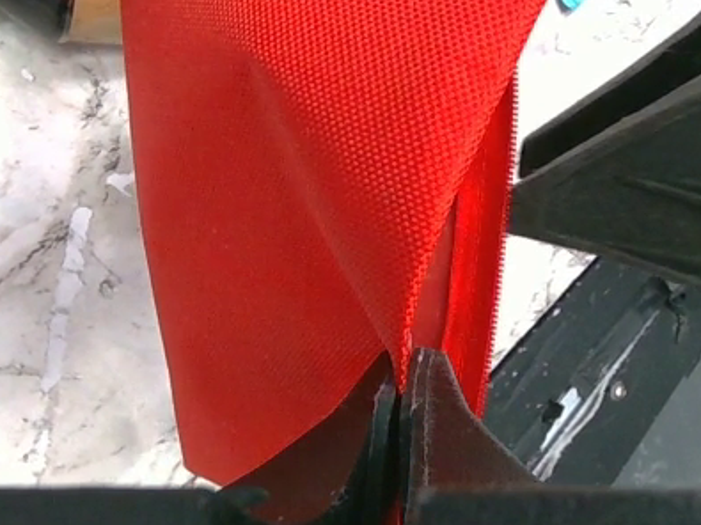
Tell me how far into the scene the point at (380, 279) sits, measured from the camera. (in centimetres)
11.7 cm
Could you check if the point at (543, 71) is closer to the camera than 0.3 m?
no
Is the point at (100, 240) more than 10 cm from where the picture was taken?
yes
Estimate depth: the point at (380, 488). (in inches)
3.0 in
